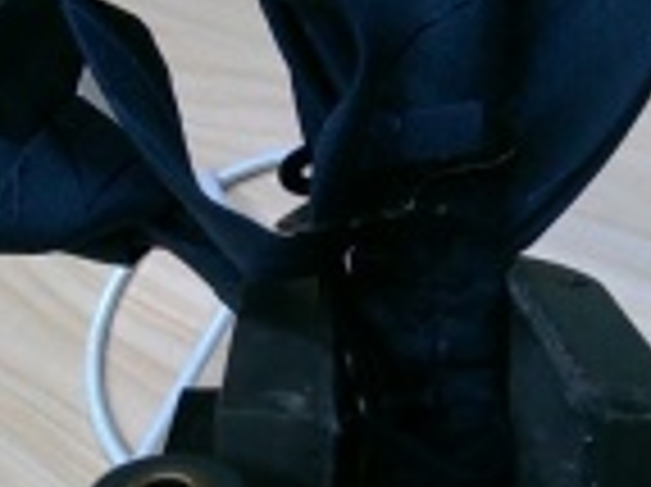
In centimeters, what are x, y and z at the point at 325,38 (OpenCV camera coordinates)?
(0.0, -2.0, 9.6)

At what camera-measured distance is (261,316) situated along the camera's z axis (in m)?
0.090

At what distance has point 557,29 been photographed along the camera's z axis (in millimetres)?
98

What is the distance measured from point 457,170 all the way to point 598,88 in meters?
0.016

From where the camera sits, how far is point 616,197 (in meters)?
0.308

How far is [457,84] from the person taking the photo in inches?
3.71

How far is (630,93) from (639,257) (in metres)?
0.209

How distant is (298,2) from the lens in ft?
0.312

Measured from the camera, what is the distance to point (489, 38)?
94 mm

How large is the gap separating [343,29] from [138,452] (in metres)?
0.227

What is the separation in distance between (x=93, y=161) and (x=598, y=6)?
0.196 ft

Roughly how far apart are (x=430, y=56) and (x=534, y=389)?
0.107ft

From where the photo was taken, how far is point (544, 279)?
99 millimetres

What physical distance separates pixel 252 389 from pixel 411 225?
1.13 inches

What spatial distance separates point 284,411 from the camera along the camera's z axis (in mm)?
74

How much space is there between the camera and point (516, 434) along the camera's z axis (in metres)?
0.094

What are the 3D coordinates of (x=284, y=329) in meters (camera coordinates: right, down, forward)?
(-0.004, 0.008, 0.088)

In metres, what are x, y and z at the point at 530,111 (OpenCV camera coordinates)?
(0.020, -0.013, 0.099)
